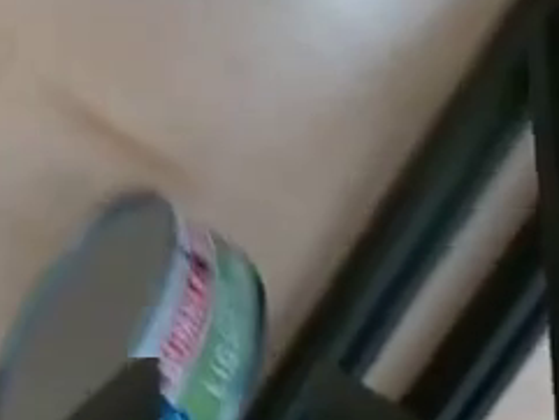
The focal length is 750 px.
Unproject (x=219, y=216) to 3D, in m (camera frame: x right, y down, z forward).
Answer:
(-0.022, 0.003, 0.257)

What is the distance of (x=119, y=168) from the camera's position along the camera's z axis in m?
0.24

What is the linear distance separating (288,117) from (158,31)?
53mm

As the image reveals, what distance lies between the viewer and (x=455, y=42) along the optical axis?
26.7cm

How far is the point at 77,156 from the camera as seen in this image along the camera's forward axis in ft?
0.77

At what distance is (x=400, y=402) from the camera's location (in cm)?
29.5

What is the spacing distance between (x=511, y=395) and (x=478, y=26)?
0.476 ft

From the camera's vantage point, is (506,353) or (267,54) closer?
(267,54)

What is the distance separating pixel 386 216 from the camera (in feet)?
0.89

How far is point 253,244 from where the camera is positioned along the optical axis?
265mm

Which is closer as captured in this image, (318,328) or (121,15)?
(121,15)

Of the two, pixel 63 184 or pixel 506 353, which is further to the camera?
pixel 506 353

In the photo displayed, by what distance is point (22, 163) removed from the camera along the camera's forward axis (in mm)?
227

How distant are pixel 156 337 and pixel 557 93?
0.478 feet

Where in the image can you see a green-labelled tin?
(161, 346)

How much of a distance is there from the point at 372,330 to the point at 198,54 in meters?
0.11

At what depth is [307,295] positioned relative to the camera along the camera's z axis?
10.85 inches

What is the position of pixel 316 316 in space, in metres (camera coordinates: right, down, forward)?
(0.012, 0.039, 0.273)
